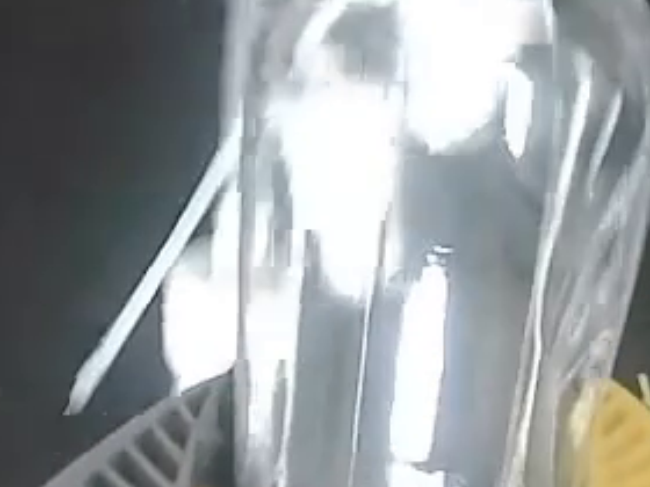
**Looking at this photo, what's the depth of the surface at <77, 91>, in centimetres? Answer in JSON.**
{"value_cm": 22.4}

**What's the z-distance of the surface at <22, 381> from the camera, in centimetres? Answer in JSON.**
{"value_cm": 24.9}

**Please tell me the depth of the surface at <61, 80> as seen from the camera. (in centimetres) Answer in JSON.**
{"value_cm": 22.4}

**I need to know if the surface at <184, 200> is closer than 29 cm to the camera. Answer in JSON.**
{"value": true}

**is the surface at <161, 393> closer than 50 cm to the camera
Answer in JSON.**
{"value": true}

**Please tell me the depth of the surface at <203, 3> as seen from the camera. (in centimetres) Answer in JSON.**
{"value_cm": 21.3}

**is the surface at <35, 397> further away than 50 cm from cam
Answer in JSON.**
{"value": false}

**The surface at <22, 381> and the surface at <161, 393>: distance, in centimetres? Answer in JSON.**
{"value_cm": 3.3}

